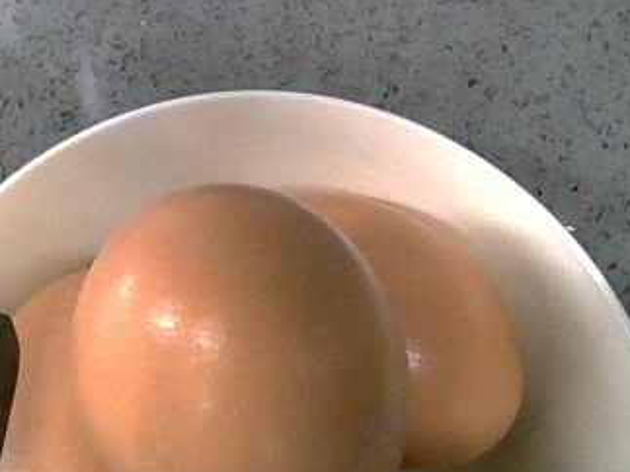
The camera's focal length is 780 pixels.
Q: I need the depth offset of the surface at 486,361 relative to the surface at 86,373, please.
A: around 3.6 centimetres
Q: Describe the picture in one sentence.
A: Several brown eggs sit in a white bowl on a speckled grey surface.
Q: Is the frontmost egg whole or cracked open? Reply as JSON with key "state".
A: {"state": "whole"}
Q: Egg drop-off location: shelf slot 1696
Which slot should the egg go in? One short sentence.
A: The egg should go in shelf slot 1696.
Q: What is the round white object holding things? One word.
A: Bowl
